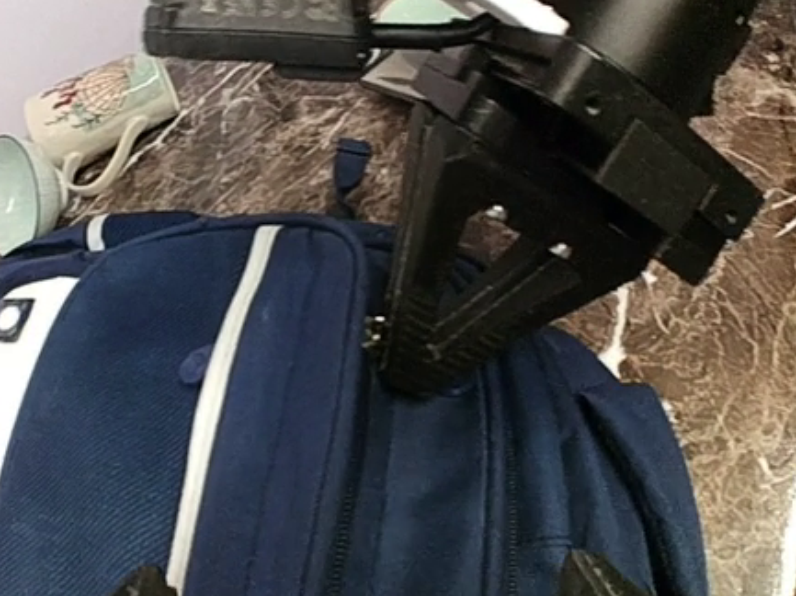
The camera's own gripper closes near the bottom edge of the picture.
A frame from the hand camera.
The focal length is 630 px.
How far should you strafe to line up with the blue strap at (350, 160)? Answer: 10mm left
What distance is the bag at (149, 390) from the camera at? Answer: Roughly 222mm
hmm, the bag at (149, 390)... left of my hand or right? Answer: Left
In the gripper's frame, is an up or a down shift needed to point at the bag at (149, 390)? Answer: Down
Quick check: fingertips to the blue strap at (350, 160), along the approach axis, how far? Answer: Roughly 391mm
